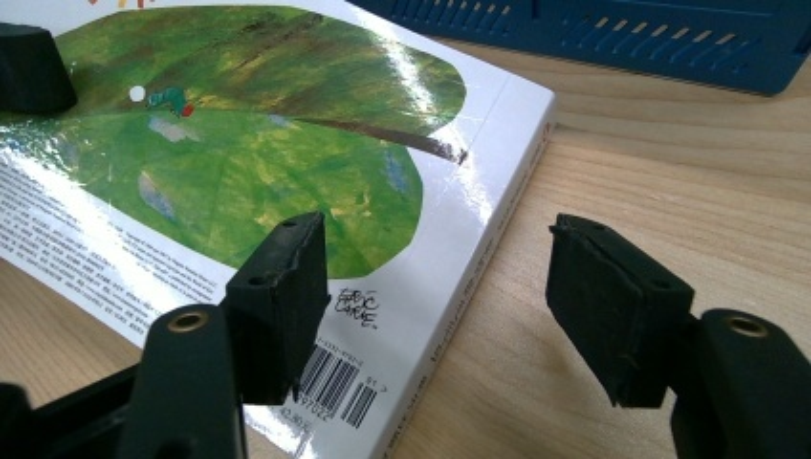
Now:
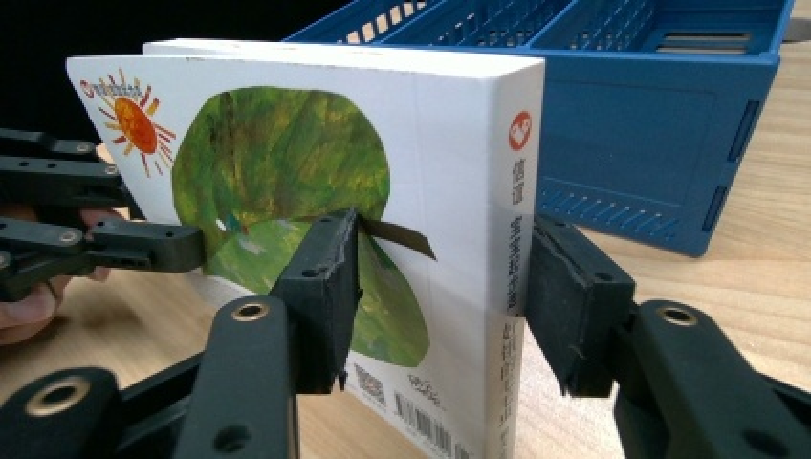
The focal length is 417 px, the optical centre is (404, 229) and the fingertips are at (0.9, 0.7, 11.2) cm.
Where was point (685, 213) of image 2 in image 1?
[775, 26]
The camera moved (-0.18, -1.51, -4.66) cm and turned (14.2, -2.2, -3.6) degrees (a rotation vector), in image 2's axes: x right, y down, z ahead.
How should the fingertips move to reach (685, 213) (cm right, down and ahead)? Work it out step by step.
In image 1: (775, 26)
Lens distortion: small
Corrected for the turn = (775, 26) rotated by (-14.2, 2.2, 3.6) degrees = (782, 160)
Shift in x = 782 - 685 = 97 px
Pixels from centre = 782 - 404 = 378 px
Depth = (focal length · move right - pixels from centre · move ahead) / shift = (417 · (-0.18) - 378 · (-4.66)) / 97 = (-75.06 - (-1761.48)) / 97 = 1686.42 / 97 = 17.4 cm
Right of the camera = (x - centre x) · depth / focal length = (685 - 404) · 17.4 / 417 = 11.7 cm
Down from the camera = (y - centre y) · depth / focal length = (213 - 229) · 17.4 / 417 = -0.7 cm
From the fingertips = (right, down, depth) - fingertips = (11.7, -0.7, 17.4) - (0.9, 0.7, 11.2) = (10.8, -1.4, 6.2) cm
Is that point where the fingertips would close? no
